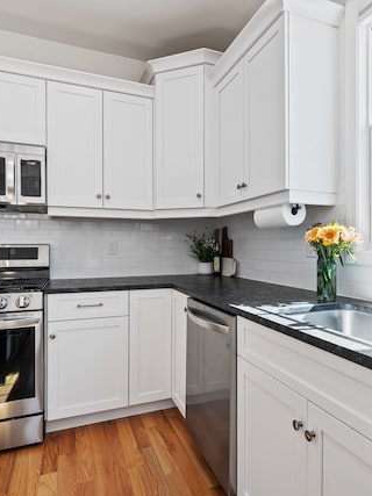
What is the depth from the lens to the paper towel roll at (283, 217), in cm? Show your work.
Edges: (253, 218), (306, 213)
Actual span parallel to the image plane ≈ 28.2 cm
Span in pixels = √((306 - 253)² + (218 - 213)²) = 53 px
Focal length ≈ 370 px
Depth = focal length · actual span / span in pixels = 370 · 28.2 / 53 = 196.9 cm
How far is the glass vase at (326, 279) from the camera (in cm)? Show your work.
Edges: (327, 258), (326, 302)
Actual span parallel to the image plane ≈ 20.8 cm
Span in pixels = √((327 - 326)² + (302 - 258)²) = 44 px
Depth = focal length · actual span / span in pixels = 370 · 20.8 / 44 = 174.9 cm
